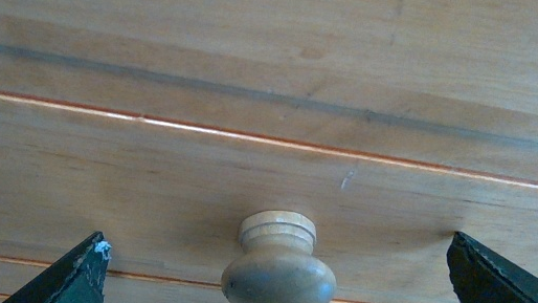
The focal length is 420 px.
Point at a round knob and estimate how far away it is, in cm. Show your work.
Pixel: (276, 283)
Opposite edges: (221, 289), (311, 253)
Size in the image = √((311 − 221)² + (289 − 253)²) = 97 px
Actual size ≈ 2.1 cm
Distance = focal length × actual size ÷ size in the image = 420 × 2.1 ÷ 97 = 9.1 cm
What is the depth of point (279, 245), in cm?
8.8
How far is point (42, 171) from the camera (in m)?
0.090
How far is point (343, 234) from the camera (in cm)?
10.3
